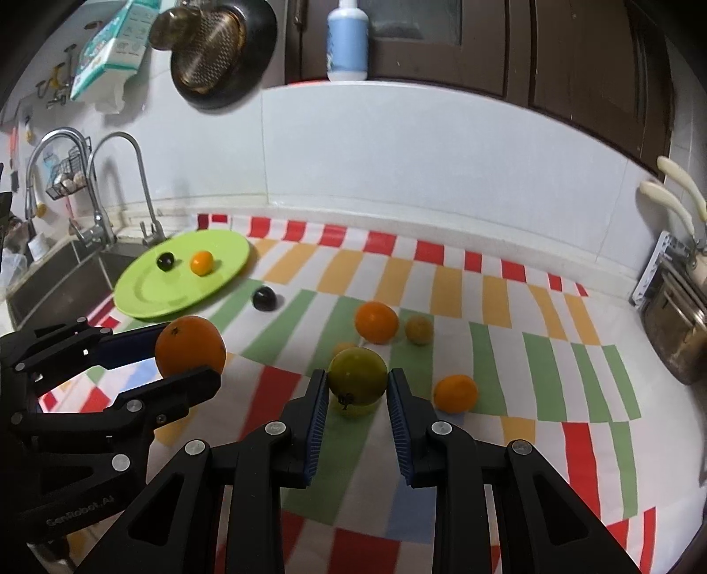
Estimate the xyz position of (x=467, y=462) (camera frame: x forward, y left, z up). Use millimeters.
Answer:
(61, -30, -43)

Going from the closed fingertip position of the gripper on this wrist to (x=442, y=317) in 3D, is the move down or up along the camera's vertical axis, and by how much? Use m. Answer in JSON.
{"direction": "up", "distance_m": 0.022}

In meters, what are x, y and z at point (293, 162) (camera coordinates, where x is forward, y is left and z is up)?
(0.382, 0.102, 0.224)

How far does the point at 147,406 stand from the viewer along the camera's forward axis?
7.9cm

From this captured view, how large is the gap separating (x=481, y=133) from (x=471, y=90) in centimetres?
9.8

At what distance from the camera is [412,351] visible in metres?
0.25

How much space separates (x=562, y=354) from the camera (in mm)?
243

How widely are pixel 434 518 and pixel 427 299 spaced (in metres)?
0.23

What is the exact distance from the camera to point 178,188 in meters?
0.45

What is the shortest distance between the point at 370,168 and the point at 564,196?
304 millimetres

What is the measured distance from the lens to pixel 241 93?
11.93 inches

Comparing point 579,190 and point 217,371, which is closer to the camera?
point 217,371

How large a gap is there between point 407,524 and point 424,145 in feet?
1.36

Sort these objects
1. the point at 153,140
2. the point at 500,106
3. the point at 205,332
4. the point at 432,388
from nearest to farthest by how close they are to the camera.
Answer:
the point at 205,332
the point at 432,388
the point at 500,106
the point at 153,140

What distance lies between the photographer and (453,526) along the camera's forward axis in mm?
41

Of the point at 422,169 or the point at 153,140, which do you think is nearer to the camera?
the point at 422,169

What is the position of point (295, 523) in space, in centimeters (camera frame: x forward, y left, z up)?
(12.9, 4.0, -14.1)

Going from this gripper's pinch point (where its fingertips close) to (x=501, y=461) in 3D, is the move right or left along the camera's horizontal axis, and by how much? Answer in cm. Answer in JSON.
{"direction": "right", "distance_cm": 4.2}

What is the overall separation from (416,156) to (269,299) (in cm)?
27.4

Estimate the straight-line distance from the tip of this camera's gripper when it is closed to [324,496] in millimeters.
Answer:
95

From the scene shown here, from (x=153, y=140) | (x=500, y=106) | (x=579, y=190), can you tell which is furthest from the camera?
(x=153, y=140)

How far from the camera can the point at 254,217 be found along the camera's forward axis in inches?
17.17

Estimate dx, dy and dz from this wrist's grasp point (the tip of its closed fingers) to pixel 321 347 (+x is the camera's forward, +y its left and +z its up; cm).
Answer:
(12.1, 3.5, -0.4)

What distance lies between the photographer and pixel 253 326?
0.27 m

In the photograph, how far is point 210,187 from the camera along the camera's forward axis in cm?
43.8

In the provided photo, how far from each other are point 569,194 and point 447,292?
261mm

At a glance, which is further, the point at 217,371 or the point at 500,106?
the point at 500,106
